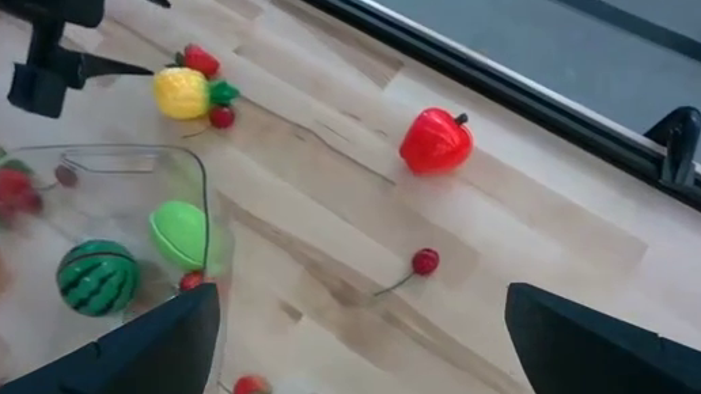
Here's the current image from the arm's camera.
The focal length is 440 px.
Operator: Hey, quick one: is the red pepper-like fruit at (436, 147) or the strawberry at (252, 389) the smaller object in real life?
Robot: The strawberry.
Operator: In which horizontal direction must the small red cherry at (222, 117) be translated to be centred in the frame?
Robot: Right.
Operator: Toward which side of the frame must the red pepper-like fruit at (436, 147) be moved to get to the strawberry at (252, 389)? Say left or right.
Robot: Left.
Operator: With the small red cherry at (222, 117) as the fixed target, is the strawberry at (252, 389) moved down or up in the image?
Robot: Up.
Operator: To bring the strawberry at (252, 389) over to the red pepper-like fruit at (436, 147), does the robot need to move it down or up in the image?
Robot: Up.
